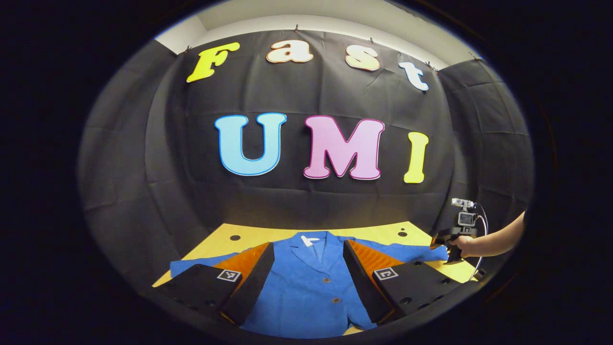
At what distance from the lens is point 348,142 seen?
59.0 centimetres

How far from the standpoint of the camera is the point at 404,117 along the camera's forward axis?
1.838 feet

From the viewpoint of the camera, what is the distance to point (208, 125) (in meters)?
0.59

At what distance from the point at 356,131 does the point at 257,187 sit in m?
0.50

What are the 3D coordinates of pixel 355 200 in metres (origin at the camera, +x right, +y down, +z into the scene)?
(0.223, 0.125, 0.659)

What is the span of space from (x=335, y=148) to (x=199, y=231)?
943mm

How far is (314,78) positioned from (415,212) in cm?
91.6

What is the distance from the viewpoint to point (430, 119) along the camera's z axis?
0.55 m

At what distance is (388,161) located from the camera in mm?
608

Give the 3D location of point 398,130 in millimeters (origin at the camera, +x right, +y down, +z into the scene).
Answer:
(420, -236, 577)

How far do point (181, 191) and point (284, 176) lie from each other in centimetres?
62.9

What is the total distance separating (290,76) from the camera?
545 mm

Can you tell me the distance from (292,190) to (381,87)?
0.69m

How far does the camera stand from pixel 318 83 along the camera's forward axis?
55.0 cm

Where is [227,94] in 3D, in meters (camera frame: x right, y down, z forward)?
(-0.374, -0.441, 0.557)

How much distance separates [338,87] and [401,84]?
349 mm

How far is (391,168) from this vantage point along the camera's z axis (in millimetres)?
615

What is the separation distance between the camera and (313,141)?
0.60 meters
